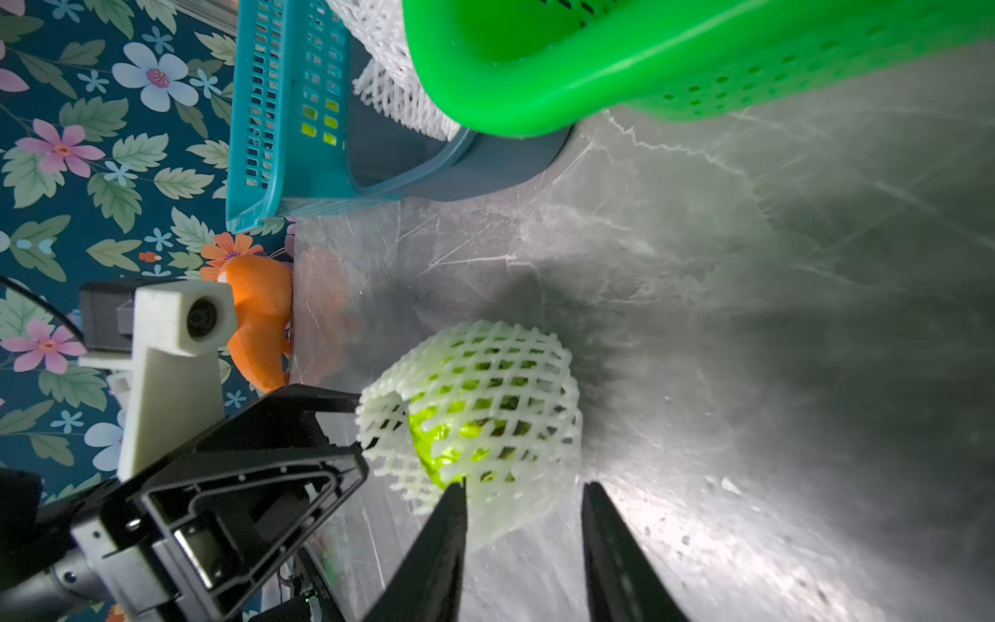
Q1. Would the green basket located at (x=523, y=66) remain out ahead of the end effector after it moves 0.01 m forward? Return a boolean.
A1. True

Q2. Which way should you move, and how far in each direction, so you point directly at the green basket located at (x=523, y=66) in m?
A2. Right by 0.001 m, up by 0.097 m

